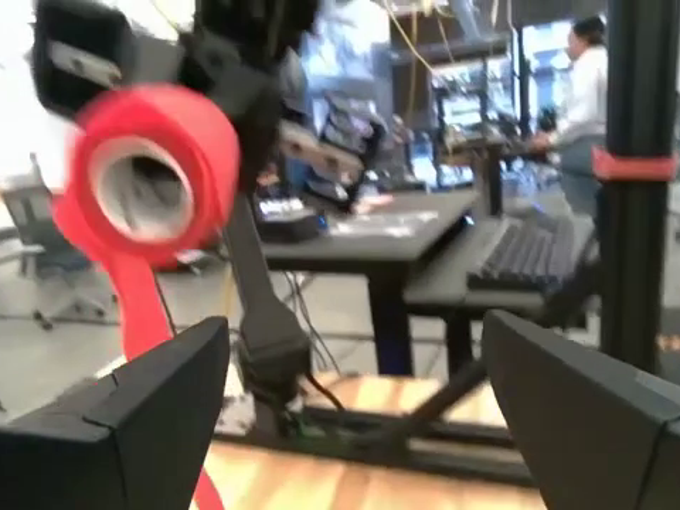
in-plane offset from the gripper axis to the red strip at x=614, y=169 (inches)	right 8, up 0
TCP to the red strip at x=614, y=169 along tool axis (inches)	10
